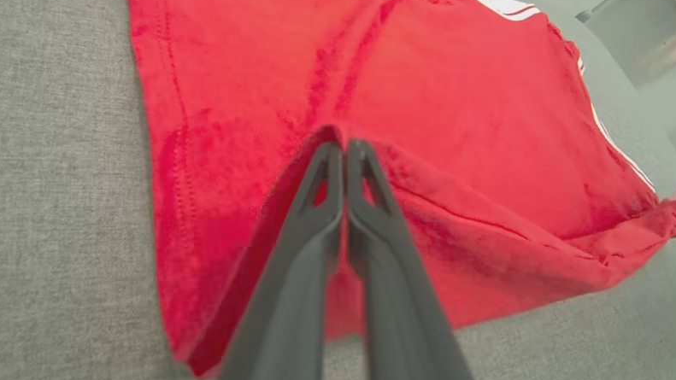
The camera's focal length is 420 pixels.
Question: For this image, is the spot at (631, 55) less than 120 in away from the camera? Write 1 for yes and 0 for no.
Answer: 1

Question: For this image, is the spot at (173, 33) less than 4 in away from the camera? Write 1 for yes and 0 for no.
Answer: 0

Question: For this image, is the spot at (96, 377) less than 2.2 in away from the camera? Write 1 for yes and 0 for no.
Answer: 0

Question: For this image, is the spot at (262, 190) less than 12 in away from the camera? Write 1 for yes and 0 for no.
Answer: 1

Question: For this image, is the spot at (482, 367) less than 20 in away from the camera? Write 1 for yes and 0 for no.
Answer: 1

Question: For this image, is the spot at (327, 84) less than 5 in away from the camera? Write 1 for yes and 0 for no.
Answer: 0

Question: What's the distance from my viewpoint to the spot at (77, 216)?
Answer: I'd estimate 6 in.

